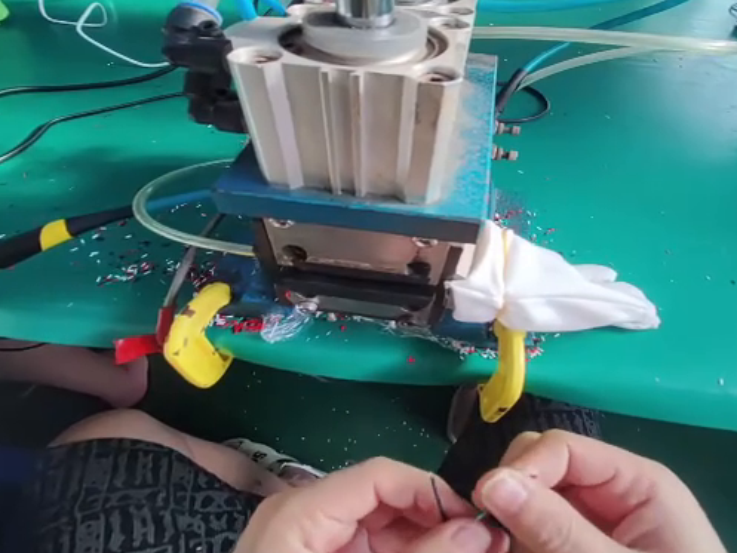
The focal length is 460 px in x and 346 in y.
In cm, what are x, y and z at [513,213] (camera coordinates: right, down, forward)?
(10.4, -5.9, 31.6)

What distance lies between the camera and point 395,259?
0.610ft

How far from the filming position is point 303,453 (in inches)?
39.16

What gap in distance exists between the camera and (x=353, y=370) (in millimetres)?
277

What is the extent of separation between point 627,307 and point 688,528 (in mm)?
106

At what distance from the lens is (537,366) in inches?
10.34

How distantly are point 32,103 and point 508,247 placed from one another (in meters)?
0.487

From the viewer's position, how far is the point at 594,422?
497mm

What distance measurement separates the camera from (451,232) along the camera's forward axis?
0.133 m

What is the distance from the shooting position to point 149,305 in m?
0.335

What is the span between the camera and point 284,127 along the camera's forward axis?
11.2 centimetres

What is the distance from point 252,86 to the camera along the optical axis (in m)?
0.100

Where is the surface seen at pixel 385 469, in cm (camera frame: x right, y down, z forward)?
(0.9, 10.1, 21.6)

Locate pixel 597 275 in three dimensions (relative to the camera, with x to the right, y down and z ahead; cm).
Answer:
(14.8, -0.1, 29.2)
